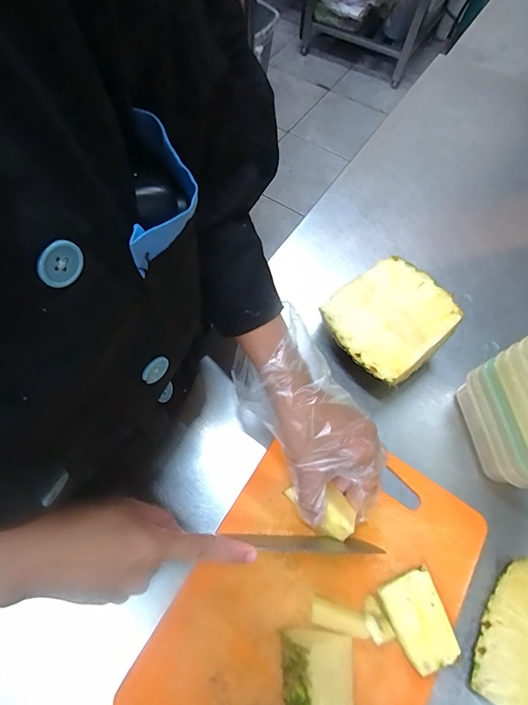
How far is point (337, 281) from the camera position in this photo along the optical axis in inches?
20.07

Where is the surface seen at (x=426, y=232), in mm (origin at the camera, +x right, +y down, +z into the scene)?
(216, -163, 530)

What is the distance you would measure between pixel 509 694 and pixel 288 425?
0.777ft

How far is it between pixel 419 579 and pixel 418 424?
5.40 inches

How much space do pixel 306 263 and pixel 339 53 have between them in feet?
6.522

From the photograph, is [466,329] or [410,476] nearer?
[410,476]

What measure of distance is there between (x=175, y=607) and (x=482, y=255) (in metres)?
0.516

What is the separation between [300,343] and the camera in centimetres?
34.7

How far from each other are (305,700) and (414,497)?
0.597 feet

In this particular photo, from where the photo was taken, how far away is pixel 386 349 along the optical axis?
407 millimetres

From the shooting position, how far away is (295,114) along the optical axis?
70.70 inches

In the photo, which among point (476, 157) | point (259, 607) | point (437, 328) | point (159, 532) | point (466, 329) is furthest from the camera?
point (476, 157)

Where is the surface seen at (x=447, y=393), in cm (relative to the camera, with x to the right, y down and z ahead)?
(19.4, 3.9, 44.8)

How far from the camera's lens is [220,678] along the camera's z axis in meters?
0.346

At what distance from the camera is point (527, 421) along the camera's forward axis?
13.40 inches

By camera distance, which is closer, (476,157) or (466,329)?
(466,329)

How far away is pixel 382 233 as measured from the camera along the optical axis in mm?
525

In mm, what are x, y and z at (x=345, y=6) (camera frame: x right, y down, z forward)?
(383, -1626, 1693)

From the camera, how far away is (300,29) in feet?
6.236

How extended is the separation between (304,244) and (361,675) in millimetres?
427

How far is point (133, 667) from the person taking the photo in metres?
0.345

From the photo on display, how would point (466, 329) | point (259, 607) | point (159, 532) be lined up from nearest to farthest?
point (159, 532)
point (259, 607)
point (466, 329)

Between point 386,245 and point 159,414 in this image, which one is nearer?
point 159,414
